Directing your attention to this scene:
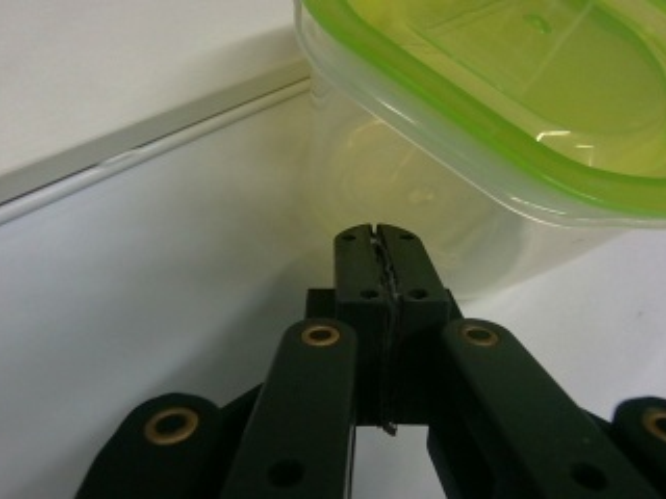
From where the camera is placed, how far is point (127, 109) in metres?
0.12

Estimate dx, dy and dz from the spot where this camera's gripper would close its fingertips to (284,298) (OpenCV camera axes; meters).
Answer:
(-0.022, 0.005, 0.005)

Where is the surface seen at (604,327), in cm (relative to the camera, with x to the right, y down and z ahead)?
(8.1, 2.3, 13.5)

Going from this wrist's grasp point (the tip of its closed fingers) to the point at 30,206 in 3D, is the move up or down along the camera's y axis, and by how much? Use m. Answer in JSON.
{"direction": "up", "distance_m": 0.019}

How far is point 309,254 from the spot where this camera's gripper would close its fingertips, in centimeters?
2.1

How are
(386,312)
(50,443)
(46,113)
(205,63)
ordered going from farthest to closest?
(205,63), (46,113), (50,443), (386,312)

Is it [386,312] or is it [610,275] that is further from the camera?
[610,275]

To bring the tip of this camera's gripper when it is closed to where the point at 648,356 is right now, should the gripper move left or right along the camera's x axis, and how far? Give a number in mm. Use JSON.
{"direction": "right", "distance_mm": 84}

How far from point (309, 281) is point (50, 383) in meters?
0.06

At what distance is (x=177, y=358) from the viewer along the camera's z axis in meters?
0.10

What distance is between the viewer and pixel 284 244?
0.13 m

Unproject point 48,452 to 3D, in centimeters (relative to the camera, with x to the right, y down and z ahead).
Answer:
(-5.8, 4.1, 9.1)

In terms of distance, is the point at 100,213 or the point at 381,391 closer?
the point at 381,391

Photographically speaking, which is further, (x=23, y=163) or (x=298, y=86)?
(x=298, y=86)

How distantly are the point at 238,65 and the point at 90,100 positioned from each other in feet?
0.14

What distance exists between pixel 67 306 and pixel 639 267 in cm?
17.1

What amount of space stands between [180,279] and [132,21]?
0.08 m

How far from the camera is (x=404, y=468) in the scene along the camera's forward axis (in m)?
0.10

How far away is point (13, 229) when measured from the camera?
113 mm

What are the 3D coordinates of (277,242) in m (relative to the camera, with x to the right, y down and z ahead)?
(-0.015, -0.002, 0.127)

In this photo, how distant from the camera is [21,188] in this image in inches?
4.35

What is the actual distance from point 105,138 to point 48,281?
0.127 feet

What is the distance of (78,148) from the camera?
0.371ft

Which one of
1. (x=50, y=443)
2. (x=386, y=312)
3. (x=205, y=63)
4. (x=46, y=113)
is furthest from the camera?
(x=205, y=63)

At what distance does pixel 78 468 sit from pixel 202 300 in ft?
0.14

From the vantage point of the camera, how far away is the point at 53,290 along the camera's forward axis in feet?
0.35

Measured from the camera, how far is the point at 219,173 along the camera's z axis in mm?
134
